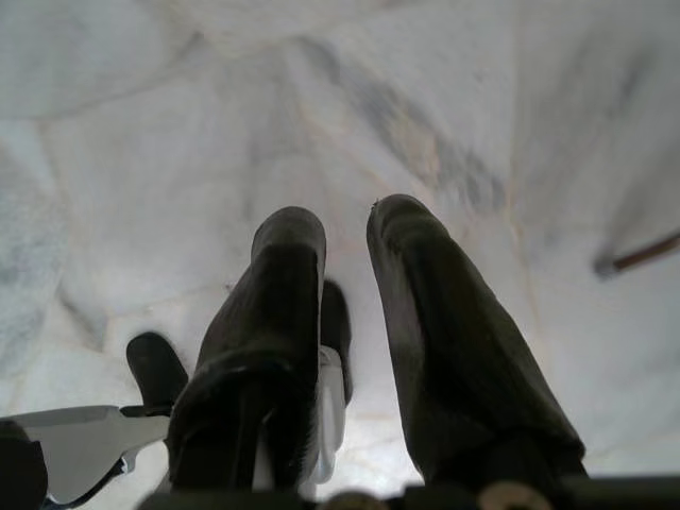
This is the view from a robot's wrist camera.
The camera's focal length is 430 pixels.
Input: how far away is the point at x=540, y=232 from the camera in this shot
No need to be exact.
Output: It's about 63 cm away.
Input: is the point at x=346, y=211 further away than 38 cm from cam
True or false?
Output: true
Input: distance from camera to the point at x=140, y=230? No need to be exact.
Output: Somewhere near 64 cm.
